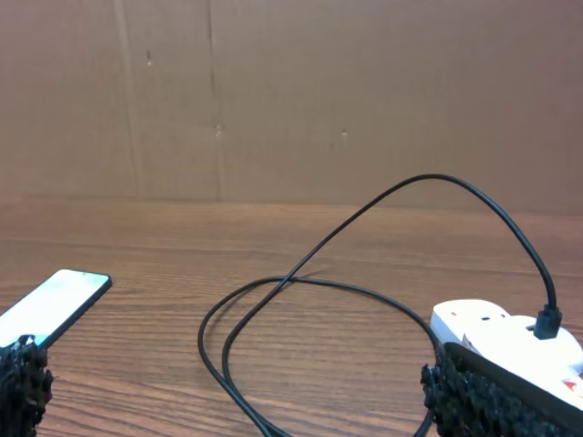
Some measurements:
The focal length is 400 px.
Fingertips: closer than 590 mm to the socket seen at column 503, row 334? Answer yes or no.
Yes
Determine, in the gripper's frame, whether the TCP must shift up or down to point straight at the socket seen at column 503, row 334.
Down
